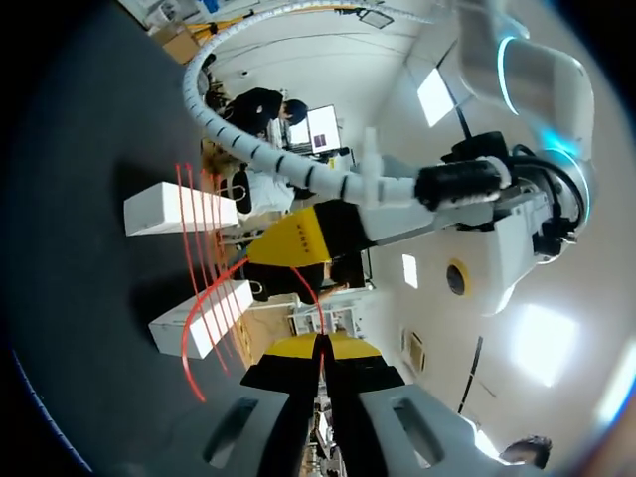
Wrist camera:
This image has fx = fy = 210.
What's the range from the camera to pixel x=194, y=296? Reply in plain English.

0.42m.

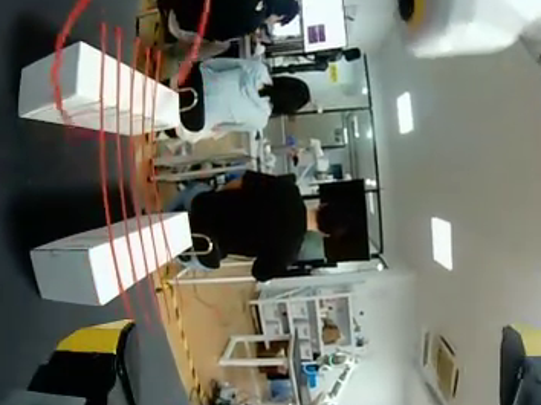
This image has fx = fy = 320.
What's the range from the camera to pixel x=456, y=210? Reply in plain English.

3.10m.

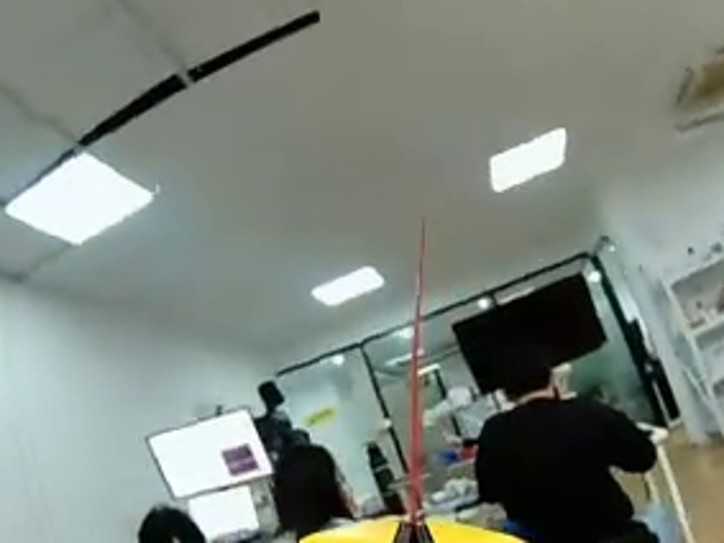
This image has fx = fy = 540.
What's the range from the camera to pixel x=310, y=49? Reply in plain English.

2.16m.

